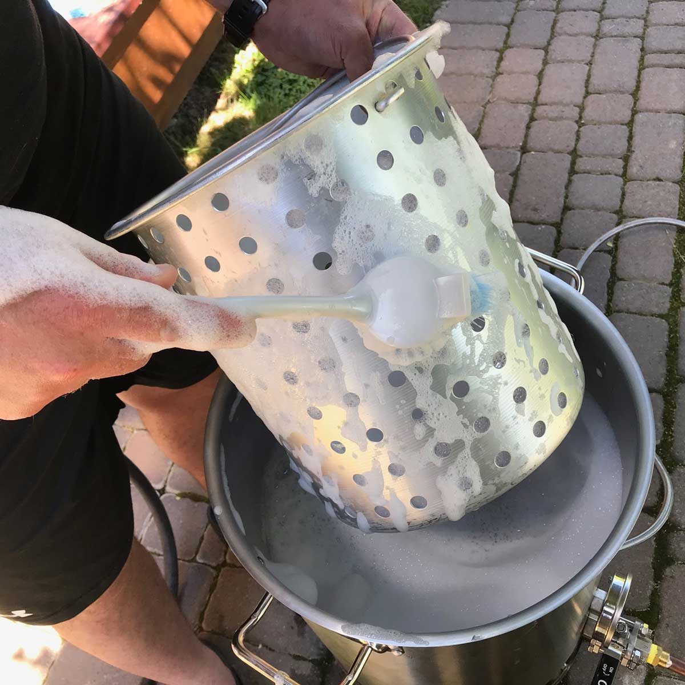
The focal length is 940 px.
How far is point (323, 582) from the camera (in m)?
1.00
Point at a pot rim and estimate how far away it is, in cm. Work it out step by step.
Location: (488, 627)
Edge pixels: (245, 565), (653, 449)
Size in pixels = √((653 − 245)² + (565 − 449)²) = 424 px
Physical size ≈ 38.7 cm
Depth = focal length × physical size ÷ size in pixels = 940 × 38.7 ÷ 424 = 85.8 cm
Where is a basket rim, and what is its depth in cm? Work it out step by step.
Location: (272, 133)
Edge pixels: (105, 237), (442, 24)
Size in pixels = √((442 − 105)² + (237 − 24)²) = 399 px
Physical size ≈ 31.5 cm
Depth = focal length × physical size ÷ size in pixels = 940 × 31.5 ÷ 399 = 74.2 cm
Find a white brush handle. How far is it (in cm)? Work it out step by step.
Location: (298, 307)
Edge pixels: (211, 300), (373, 307)
Size in pixels = √((373 − 211)² + (307 − 300)²) = 162 px
Physical size ≈ 11.5 cm
Depth = focal length × physical size ÷ size in pixels = 940 × 11.5 ÷ 162 = 66.7 cm
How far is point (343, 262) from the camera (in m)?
0.73
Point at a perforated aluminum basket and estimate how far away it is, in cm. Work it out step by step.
Location: (327, 244)
Edge pixels: (286, 114), (478, 504)
Size in pixels = √((478 − 286)² + (504 − 114)²) = 435 px
Physical size ≈ 35.7 cm
Depth = focal length × physical size ÷ size in pixels = 940 × 35.7 ÷ 435 = 77.1 cm
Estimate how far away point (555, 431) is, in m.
0.84
